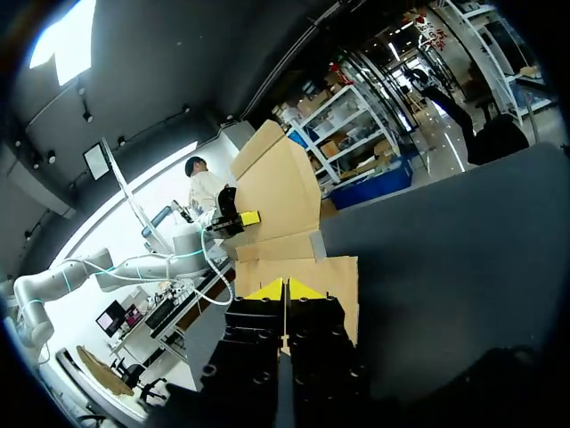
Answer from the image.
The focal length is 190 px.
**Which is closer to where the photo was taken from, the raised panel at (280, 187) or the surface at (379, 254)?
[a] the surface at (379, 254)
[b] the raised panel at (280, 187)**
[b]

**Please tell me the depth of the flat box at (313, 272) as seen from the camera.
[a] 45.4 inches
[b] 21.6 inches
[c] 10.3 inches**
[c]

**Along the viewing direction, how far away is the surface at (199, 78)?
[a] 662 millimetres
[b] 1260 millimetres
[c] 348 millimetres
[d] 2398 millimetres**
[d]

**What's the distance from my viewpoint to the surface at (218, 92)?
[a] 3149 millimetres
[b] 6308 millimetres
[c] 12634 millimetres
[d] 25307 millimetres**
[a]

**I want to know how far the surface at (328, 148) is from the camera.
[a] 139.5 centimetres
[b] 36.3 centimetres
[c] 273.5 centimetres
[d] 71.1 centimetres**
[c]

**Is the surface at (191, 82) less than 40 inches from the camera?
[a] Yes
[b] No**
[b]

